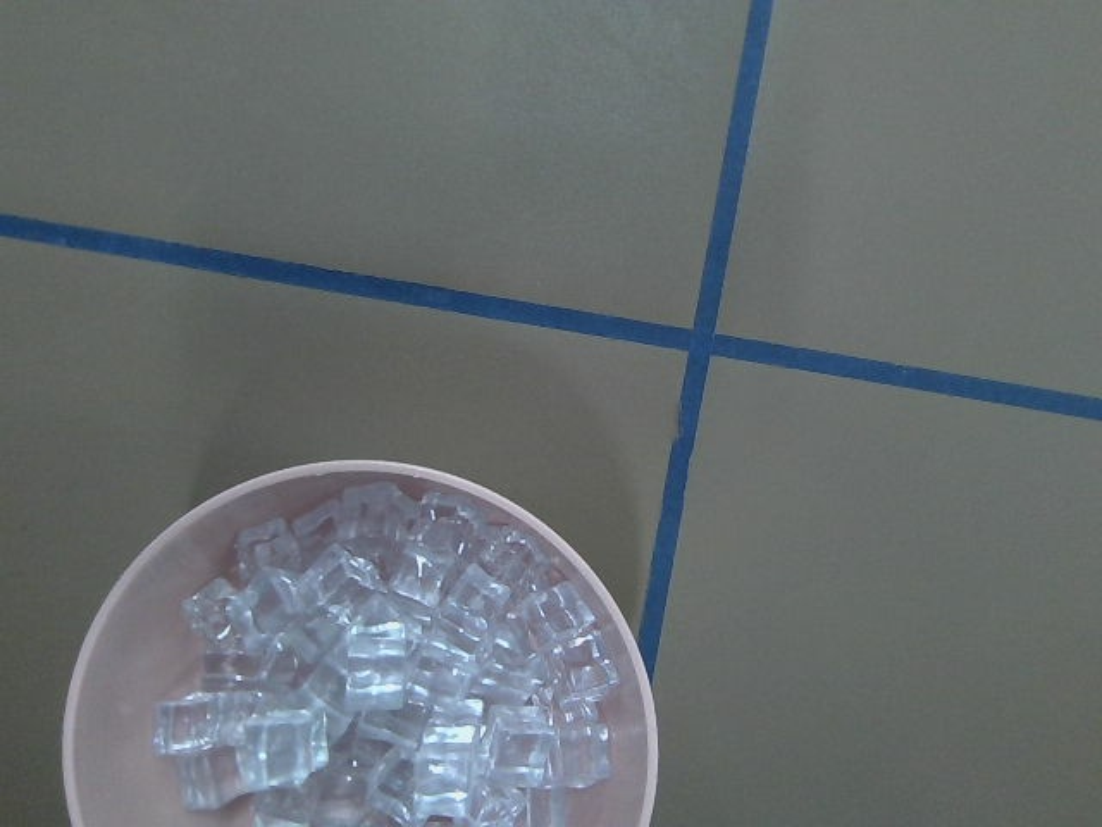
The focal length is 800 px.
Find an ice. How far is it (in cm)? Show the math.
Location: (284, 748)
Endpoints: (238, 754), (325, 743)
Apparent size = √((325 - 238)² + (754 - 743)²) = 88 px
True size ≈ 3.0 cm
Distance from the camera = focal length × true size / apparent size = 800 × 3.0 / 88 = 27.3 cm
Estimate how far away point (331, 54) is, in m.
0.35
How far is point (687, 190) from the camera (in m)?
0.36
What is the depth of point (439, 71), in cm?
35.6
